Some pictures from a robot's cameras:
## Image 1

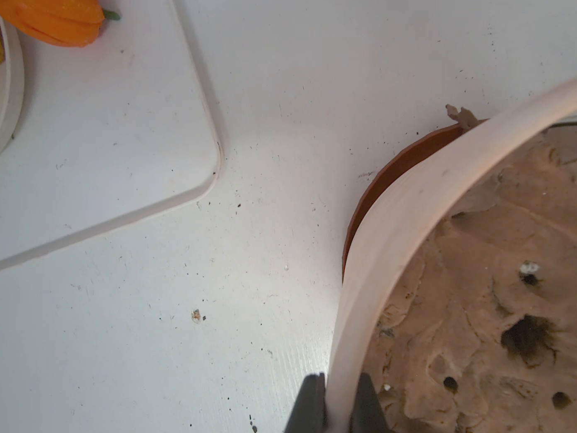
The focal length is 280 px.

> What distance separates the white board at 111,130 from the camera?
Estimated at 23.8 cm.
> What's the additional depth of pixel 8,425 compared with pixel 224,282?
It's 5.0 cm farther away.
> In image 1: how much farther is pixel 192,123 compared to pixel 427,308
It's 11.9 cm farther away.
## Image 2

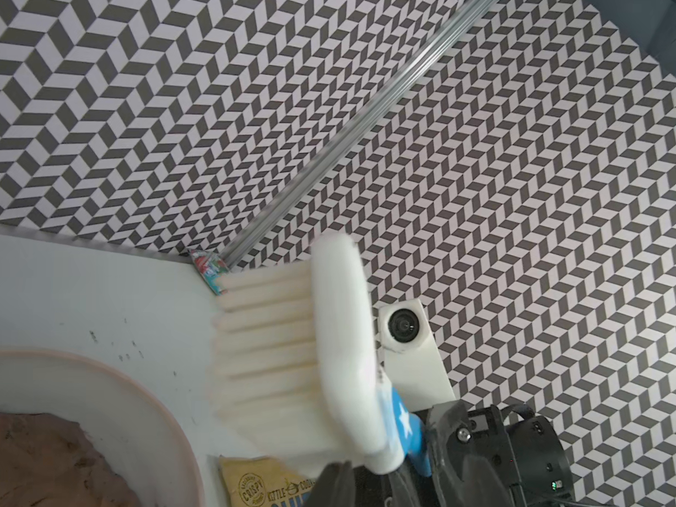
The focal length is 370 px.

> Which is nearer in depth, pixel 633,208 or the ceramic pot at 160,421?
The ceramic pot at 160,421, by the look of it.
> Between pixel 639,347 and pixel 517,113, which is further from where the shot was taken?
Probably pixel 517,113.
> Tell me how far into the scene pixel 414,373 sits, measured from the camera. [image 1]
Roughly 10.7 cm from the viewpoint.
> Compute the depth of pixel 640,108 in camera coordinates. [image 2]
It's 64.9 cm away.
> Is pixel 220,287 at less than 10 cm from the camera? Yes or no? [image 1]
No.
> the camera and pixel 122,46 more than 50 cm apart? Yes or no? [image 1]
No.
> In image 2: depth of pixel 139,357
I'd estimate 56.9 cm.
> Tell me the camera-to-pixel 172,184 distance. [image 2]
I'd say 69.0 cm.
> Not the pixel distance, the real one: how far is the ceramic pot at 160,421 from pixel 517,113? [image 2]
Best guess: 77.3 cm.
